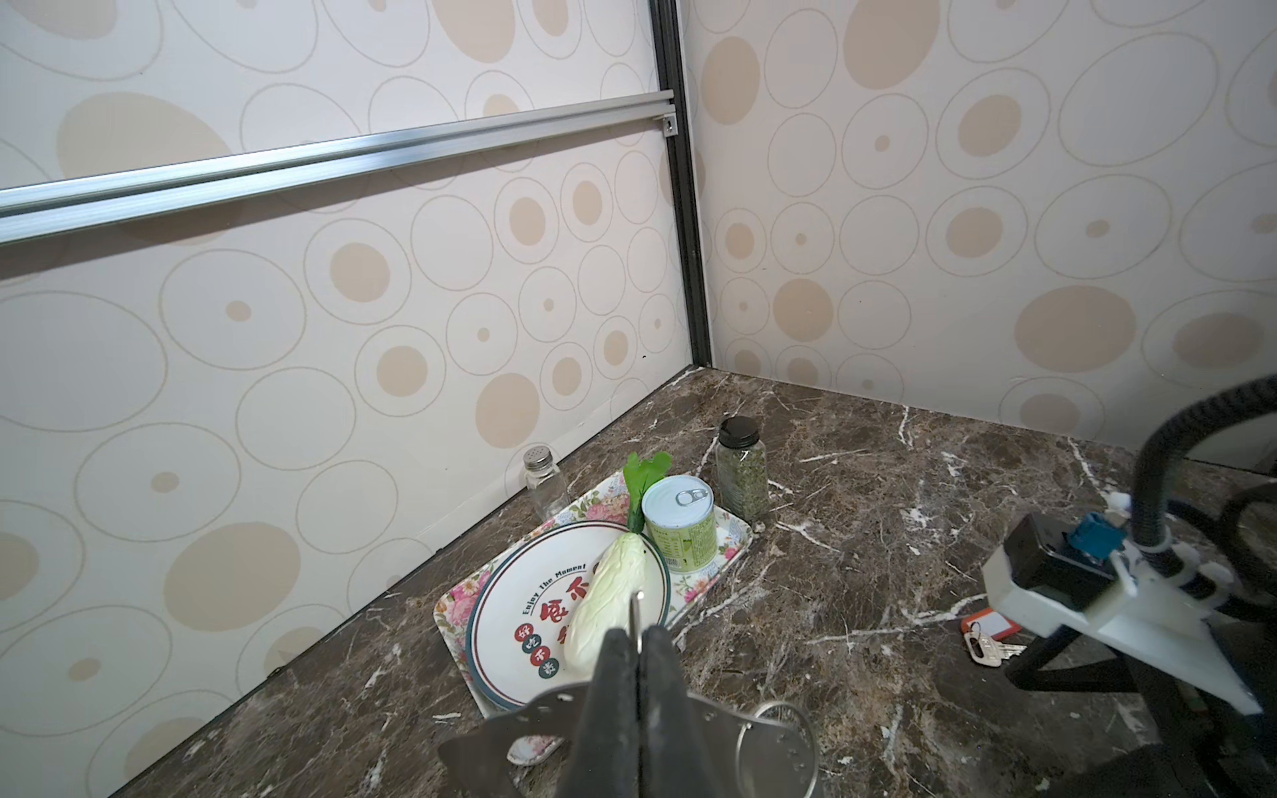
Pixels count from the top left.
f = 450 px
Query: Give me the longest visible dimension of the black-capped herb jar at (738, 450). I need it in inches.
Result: 4.4 inches.
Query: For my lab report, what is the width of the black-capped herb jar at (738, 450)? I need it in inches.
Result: 2.1 inches.
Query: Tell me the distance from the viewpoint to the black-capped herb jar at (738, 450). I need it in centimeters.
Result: 46.8 centimeters.
